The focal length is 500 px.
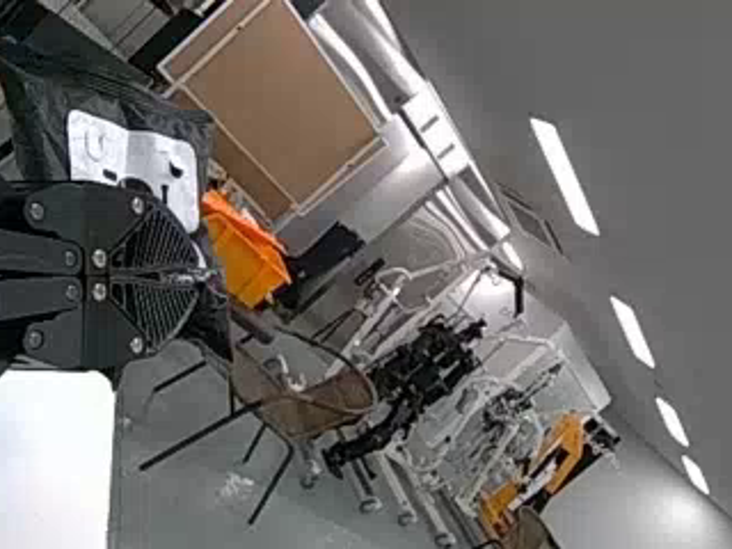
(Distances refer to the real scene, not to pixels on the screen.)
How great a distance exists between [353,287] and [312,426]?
3609 millimetres

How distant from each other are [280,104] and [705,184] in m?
2.76

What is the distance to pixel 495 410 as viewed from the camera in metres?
4.03

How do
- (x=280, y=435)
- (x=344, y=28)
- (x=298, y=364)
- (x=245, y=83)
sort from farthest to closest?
(x=344, y=28), (x=298, y=364), (x=245, y=83), (x=280, y=435)

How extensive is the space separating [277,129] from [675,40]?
8.138 ft

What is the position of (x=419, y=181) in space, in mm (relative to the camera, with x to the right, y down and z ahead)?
(588, -1023, 5503)

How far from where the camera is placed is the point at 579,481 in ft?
24.08

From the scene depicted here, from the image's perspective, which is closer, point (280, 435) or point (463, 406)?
point (280, 435)

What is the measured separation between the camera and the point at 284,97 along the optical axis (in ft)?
11.71

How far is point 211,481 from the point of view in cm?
208.5

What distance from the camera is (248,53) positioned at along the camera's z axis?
333.9 centimetres

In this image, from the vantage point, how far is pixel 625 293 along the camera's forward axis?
4685mm

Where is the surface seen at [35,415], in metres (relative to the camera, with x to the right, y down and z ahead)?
(-0.356, 0.152, 0.521)

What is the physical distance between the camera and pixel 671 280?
12.651 ft

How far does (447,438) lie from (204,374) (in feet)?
10.01

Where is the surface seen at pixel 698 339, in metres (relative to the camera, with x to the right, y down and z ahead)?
(2.741, 0.539, 4.144)

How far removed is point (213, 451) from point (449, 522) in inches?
116.02

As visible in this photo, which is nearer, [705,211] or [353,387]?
[353,387]

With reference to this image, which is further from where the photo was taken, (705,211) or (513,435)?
(513,435)

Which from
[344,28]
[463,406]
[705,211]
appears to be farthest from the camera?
[463,406]

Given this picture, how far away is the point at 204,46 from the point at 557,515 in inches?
292.47

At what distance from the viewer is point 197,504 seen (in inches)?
75.25

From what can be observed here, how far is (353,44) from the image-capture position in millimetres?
4541
